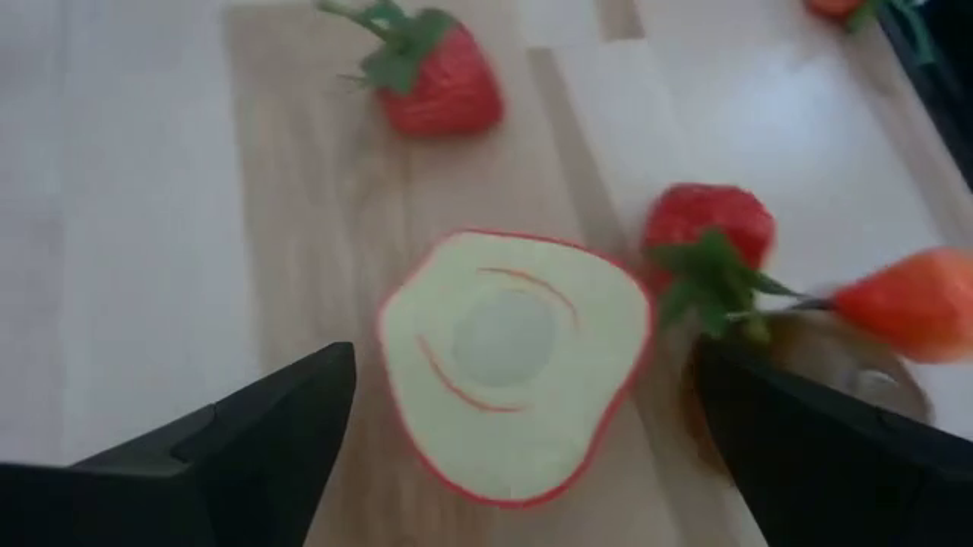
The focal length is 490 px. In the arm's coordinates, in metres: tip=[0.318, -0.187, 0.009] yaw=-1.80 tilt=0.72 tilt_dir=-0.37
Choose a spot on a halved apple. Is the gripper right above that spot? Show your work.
Halved apple: at (566, 336)
Going straight down, the gripper lands at: (535, 364)
Gap right in the picture ≈ 0.004 m
Gap up in the picture ≈ 0.004 m
Picture right, in the arm's axes = (cos(yaw), sin(yaw)) = (cos(-1.80), sin(-1.80)) = (-0.227, -0.974)
Picture up, in the arm's axes = (-sin(yaw), cos(yaw)) = (0.974, -0.227)
Move = gap right × picture right + gap up × picture up = 0.004 × (-0.227, -0.974) + 0.004 × (0.974, -0.227) = (0.003, -0.005) m
New position = tip + move = (0.318, -0.187) + (0.003, -0.005) = (0.321, -0.192) m
Length of the move = √(0.003² + (-0.005)²) = 0.006 m
Lined up (within 0.02 m)? 0.006 < 0.02, so yes
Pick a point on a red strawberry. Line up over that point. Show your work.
Red strawberry: at (427, 70)
Going straight down, the gripper lands at: (535, 364)
Gap right in the picture ≈ -0.026 m
Gap up in the picture ≈ 0.068 m
Picture right, in the arm's axes = (cos(yaw), sin(yaw)) = (cos(-1.80), sin(-1.80)) = (-0.227, -0.974)
Picture up, in the arm's axes = (-sin(yaw), cos(yaw)) = (0.974, -0.227)
Move = gap right × picture right + gap up × picture up = -0.026 × (-0.227, -0.974) + 0.068 × (0.974, -0.227) = (0.072, 0.010) m
New position = tip + move = (0.318, -0.187) + (0.072, 0.010) = (0.390, -0.177) m
Length of the move = √(0.072² + 0.010²) = 0.073 m
Already lined up (within 0.02 m)? 0.073 ≥ 0.02, so no
